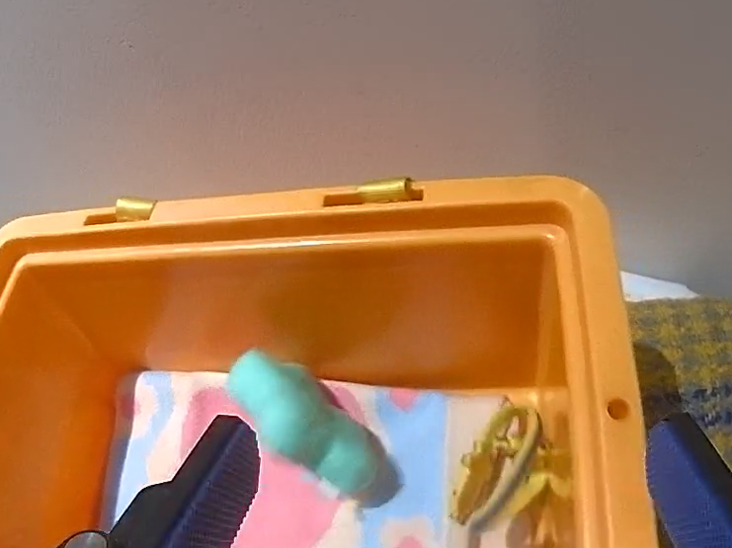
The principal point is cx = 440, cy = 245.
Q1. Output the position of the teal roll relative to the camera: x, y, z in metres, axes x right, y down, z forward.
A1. (-0.067, 0.075, 0.266)

